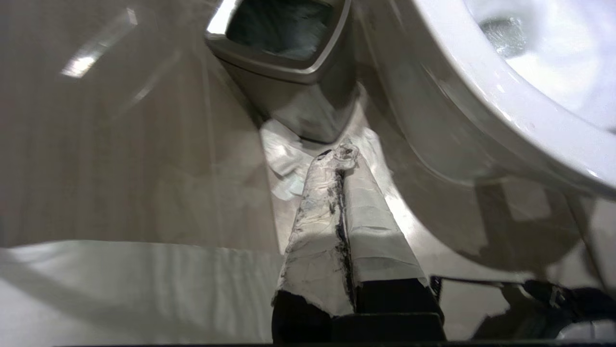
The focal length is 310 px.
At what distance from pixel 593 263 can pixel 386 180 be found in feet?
1.41

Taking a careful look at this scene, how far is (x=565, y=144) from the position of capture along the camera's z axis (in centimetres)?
20.4

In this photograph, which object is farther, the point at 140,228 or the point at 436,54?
the point at 140,228

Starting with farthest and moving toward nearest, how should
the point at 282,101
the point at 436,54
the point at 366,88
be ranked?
the point at 366,88, the point at 282,101, the point at 436,54

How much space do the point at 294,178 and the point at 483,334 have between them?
0.51 m

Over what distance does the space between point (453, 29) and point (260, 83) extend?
1.185 ft

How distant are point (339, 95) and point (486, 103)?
0.39 metres

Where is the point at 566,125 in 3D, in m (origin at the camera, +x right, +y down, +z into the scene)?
(0.172, -0.035, 0.208)

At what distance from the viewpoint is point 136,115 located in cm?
37.9

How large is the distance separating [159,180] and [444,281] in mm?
581

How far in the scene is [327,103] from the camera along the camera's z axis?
556mm

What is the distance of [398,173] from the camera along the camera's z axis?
0.73 m

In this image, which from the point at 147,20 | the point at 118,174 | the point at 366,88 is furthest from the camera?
the point at 366,88

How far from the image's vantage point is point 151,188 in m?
0.38

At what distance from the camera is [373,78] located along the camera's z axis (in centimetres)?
78.7

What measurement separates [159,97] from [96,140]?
14.0 cm

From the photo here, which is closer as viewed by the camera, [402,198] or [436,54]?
[436,54]

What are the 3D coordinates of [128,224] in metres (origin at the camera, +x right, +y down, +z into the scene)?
(-0.195, 0.050, 0.332)

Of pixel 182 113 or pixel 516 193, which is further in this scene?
pixel 516 193

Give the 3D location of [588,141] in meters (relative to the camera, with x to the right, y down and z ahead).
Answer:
(0.183, -0.024, 0.204)

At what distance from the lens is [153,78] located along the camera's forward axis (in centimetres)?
42.7

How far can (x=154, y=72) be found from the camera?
430 mm

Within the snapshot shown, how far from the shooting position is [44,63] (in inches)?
10.79
